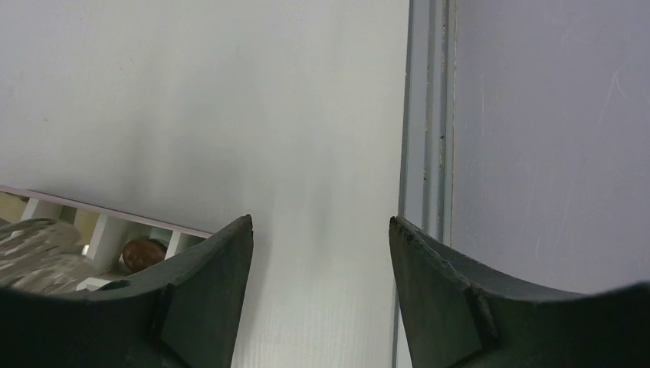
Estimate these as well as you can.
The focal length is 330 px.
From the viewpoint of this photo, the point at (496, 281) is 7.6 cm away.
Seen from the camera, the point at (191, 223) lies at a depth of 27.5 cm.
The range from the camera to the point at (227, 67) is 30.0 cm.
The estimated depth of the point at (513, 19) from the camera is 33.9 cm.
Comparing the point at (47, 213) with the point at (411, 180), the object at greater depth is the point at (411, 180).
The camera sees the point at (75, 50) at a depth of 26.9 cm.
